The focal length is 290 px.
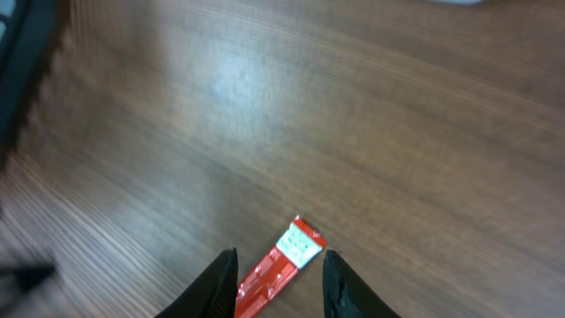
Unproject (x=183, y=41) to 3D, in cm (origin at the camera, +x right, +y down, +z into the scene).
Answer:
(-10.2, -12.3, 30.0)

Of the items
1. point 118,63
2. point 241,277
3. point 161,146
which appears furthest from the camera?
point 118,63

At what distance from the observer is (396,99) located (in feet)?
0.757

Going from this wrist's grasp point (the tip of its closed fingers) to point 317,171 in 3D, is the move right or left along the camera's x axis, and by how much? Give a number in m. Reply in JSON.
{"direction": "right", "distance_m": 0.033}

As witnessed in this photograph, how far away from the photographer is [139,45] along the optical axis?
319 millimetres

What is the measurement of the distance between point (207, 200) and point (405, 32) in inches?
9.05

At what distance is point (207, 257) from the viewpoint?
0.276m

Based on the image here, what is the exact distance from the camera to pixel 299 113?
0.255m

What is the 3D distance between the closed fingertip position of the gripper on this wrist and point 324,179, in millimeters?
156

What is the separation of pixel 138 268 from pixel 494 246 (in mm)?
325

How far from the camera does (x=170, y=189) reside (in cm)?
29.4

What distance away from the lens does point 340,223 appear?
23.9 cm

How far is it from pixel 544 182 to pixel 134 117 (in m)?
0.369

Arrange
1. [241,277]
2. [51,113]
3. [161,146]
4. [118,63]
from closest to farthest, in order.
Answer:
1. [241,277]
2. [161,146]
3. [118,63]
4. [51,113]

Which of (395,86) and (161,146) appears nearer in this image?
(395,86)

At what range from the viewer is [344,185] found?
239 millimetres

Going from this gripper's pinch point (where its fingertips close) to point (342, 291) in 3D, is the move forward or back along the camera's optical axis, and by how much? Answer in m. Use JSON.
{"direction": "back", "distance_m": 0.028}

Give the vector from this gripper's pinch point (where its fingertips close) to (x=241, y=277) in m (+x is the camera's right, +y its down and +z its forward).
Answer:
(-0.035, 0.076, 0.169)

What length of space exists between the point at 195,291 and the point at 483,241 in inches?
8.71

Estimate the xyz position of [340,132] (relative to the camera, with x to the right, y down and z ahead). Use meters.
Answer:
(0.051, -0.022, 0.243)

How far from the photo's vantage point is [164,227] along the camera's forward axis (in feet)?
0.963

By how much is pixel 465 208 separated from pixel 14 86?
20.07 inches

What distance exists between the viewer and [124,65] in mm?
324

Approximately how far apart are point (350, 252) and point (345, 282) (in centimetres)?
17.7

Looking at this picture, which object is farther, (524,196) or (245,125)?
(245,125)

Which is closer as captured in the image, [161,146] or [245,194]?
[245,194]

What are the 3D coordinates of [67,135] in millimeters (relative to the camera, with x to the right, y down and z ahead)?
(-259, -27, 346)
